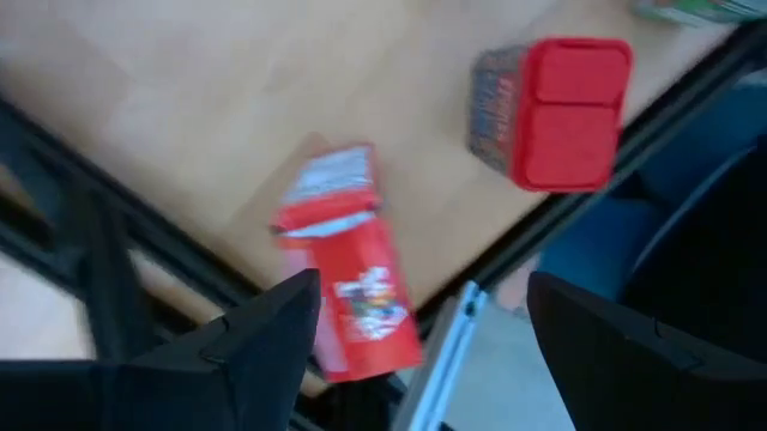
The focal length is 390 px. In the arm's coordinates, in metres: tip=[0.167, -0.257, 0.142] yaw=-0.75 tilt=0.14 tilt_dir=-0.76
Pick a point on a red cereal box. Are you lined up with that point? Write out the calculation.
Red cereal box: pixel (331, 228)
Where the gripper would land: (371, 169)
Error right in the image ≈ -0.025 m
Error up in the image ≈ 0.008 m (measured in the arm's xy plane; from this camera angle, the point appears below the landing spot)
Image right, in the arm's axes = (cos(yaw), sin(yaw)) = (cos(-0.75), sin(-0.75)) = (0.732, -0.682)
Image up, in the arm's axes = (-sin(yaw), cos(yaw)) = (0.682, 0.732)
Move = error right × image right + error up × image up = -0.025 × (0.732, -0.682) + 0.008 × (0.682, 0.732) = (-0.013, 0.023) m
Target = tip + move = (0.167, -0.257) + (-0.013, 0.023) = (0.154, -0.234) m
Length of the move = √((-0.013)² + 0.023²) = 0.026 m
Lined up (within 0.02 m)? 0.026 ≥ 0.02, so no
